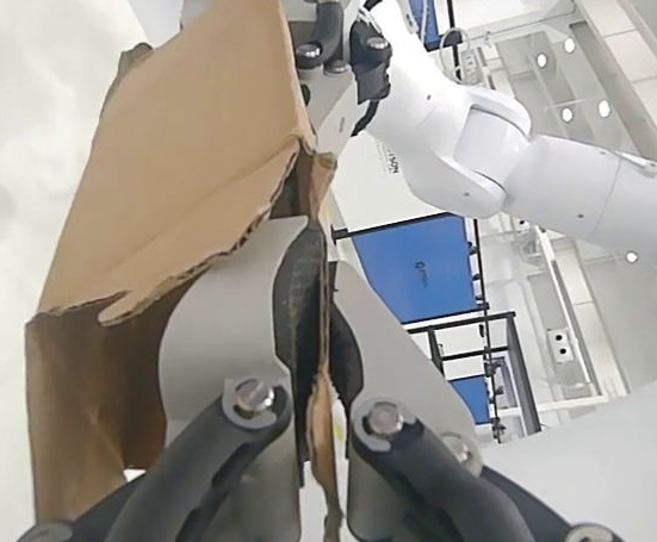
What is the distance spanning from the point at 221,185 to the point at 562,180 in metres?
0.460

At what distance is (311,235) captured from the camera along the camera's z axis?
0.399 ft

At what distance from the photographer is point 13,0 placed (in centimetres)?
37.5

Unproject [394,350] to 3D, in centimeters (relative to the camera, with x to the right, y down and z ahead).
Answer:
(1.2, 1.4, 10.3)

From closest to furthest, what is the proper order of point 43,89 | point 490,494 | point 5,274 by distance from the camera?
point 490,494 < point 5,274 < point 43,89

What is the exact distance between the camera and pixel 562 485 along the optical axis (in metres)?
0.422

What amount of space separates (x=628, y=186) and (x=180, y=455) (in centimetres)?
52.5

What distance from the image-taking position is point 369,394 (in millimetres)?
93

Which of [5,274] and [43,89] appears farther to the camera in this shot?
[43,89]

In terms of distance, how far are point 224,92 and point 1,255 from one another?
252 mm

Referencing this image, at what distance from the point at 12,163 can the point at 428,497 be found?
357mm

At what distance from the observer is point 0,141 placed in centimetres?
34.2

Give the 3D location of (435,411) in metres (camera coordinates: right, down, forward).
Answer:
(0.017, 0.022, 0.091)

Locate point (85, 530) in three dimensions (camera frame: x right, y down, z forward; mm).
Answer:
(-32, 35, 75)

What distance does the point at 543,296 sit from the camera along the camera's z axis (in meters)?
5.038

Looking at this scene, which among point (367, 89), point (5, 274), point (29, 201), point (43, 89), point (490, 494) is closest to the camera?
point (490, 494)

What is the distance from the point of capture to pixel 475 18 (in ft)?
18.387

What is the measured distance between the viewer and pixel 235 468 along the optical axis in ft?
0.262

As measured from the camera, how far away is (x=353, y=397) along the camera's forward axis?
0.323 feet

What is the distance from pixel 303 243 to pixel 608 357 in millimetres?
5287

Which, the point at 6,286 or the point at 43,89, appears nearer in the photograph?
the point at 6,286

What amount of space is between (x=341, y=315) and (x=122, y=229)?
55 mm
